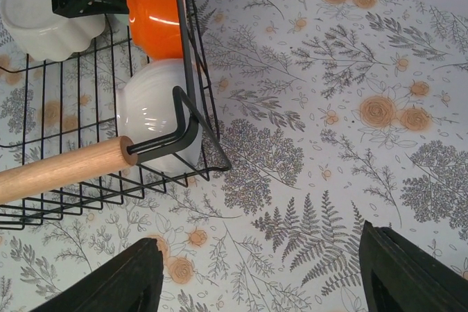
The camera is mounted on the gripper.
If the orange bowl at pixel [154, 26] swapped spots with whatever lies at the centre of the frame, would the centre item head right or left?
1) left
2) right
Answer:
1
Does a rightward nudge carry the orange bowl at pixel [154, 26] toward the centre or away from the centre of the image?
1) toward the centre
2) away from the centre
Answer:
1
